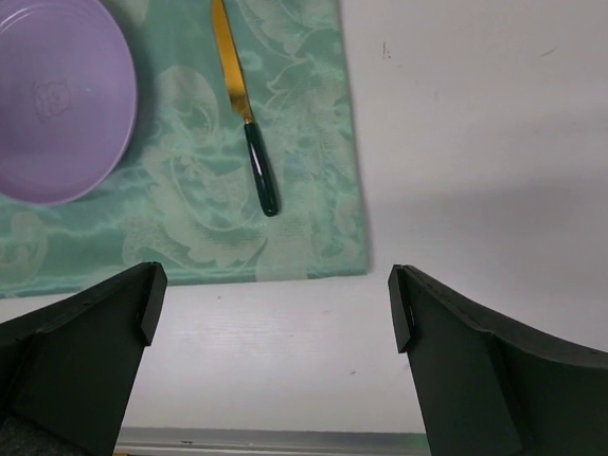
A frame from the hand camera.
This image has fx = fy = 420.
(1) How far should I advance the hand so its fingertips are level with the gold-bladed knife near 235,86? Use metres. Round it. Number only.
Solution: 0.23
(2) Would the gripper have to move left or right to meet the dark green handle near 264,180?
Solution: left
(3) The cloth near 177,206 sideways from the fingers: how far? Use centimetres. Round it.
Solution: left by 10
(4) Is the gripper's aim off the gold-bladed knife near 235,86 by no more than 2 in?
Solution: no
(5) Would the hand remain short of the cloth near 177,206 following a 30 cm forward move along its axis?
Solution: no
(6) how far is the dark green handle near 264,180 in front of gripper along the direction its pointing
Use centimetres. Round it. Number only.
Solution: 17
